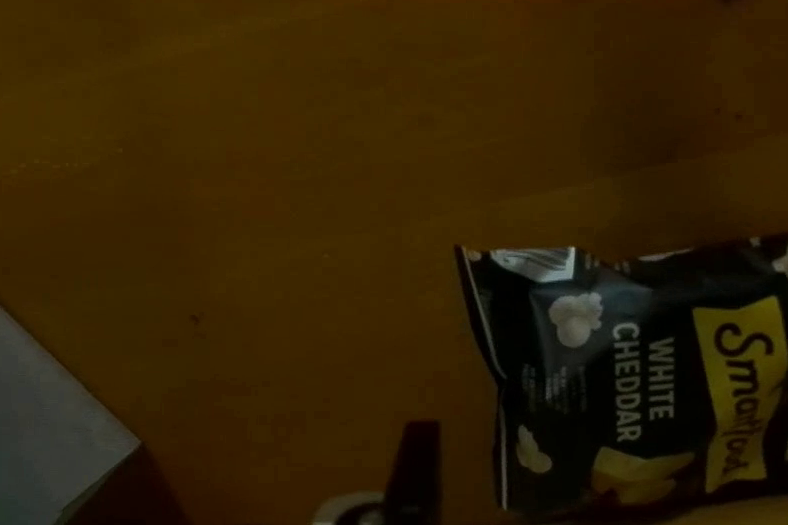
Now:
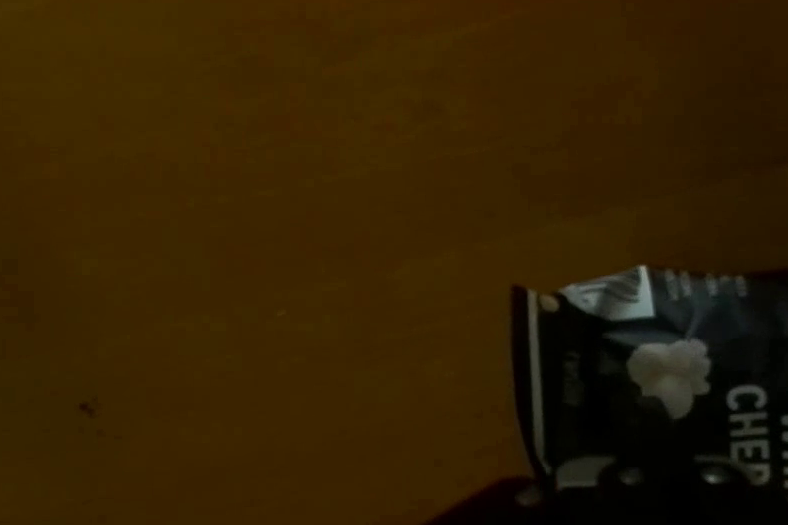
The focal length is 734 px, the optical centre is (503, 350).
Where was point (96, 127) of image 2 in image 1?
[216, 126]
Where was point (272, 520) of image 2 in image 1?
[313, 410]
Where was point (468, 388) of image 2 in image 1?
[452, 317]
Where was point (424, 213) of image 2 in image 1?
[422, 189]
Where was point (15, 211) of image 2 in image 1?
[161, 179]
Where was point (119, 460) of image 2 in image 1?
[212, 357]
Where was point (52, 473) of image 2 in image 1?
[168, 364]
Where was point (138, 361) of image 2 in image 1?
[230, 285]
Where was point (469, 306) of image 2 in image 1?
[452, 256]
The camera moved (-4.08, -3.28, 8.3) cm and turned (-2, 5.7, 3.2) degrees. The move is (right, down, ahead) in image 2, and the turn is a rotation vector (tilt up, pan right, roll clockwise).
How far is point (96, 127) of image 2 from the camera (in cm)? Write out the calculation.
Match in image 1: (216, 126)
Lens distortion: small
Corrected for the turn = (216, 126) rotated by (2, -5.7, -3.2) degrees = (110, 106)
Disparity in y = 106 - 127 = -21 px
Pixels from centre = 106 - 350 = -244 px
Depth = (focal length * move down - pixels from centre * move ahead) / disparity = (734 * (-3.28) - (-244) * 8.3) / (-21) = (-2407.52 - (-2025.2)) / (-21) = -382.32 / (-21) = 18.2 cm
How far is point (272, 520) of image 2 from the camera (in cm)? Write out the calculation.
Match in image 1: (313, 410)
Lens distortion: small
Corrected for the turn = (313, 410) rotated by (2, -5.7, -3.2) degrees = (236, 399)
Disparity in y = 399 - 520 = -121 px
Pixels from centre = 399 - 350 = 49 px
Depth = (focal length * move down - pixels from centre * move ahead) / disparity = (734 * (-3.28) - 49 * 8.3) / (-121) = (-2407.52 - 406.7) / (-121) = -2814.22 / (-121) = 23.3 cm
